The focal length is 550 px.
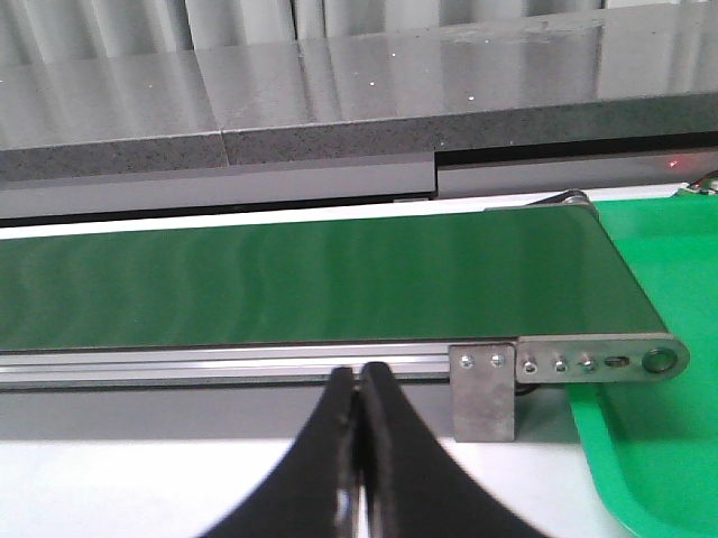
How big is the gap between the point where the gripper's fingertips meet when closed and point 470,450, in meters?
0.220

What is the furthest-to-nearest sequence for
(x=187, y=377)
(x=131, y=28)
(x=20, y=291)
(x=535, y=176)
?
(x=131, y=28) → (x=535, y=176) → (x=20, y=291) → (x=187, y=377)

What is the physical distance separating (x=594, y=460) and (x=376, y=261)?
16.9 cm

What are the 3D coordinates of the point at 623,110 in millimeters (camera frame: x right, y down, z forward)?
(253, -138, 526)

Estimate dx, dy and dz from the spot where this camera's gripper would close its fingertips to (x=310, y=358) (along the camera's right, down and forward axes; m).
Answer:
(-0.028, 0.024, 0.184)

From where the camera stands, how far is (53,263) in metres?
0.410

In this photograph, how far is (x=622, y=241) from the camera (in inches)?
18.78

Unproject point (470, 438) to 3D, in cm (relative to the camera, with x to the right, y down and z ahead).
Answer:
(6.5, 10.4, 31.5)

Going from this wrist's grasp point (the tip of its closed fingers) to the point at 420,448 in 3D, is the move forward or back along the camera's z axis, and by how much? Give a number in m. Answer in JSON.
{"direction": "back", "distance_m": 0.036}

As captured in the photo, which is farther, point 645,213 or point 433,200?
point 433,200

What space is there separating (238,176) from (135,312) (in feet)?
0.955

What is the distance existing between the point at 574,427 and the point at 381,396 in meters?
0.263

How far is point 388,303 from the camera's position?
0.322 metres

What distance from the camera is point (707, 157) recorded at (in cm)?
56.0

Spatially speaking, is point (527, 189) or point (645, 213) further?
point (527, 189)

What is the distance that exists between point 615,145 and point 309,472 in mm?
580

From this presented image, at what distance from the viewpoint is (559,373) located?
0.283m

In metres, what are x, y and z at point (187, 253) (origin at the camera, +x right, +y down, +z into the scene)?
(-0.122, -0.002, 0.402)

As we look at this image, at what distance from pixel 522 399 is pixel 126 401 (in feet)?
0.856

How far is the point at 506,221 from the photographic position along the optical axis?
1.291ft

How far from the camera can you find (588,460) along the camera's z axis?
264mm

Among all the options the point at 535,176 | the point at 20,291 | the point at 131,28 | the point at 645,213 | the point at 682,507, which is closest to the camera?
the point at 682,507

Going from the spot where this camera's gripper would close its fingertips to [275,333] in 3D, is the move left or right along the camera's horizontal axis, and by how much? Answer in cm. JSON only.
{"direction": "left", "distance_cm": 4.8}

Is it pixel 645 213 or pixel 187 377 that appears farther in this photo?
pixel 645 213

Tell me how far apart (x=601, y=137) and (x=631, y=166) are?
5.8cm

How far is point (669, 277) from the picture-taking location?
42.9 centimetres

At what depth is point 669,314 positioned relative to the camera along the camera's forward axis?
15.39 inches
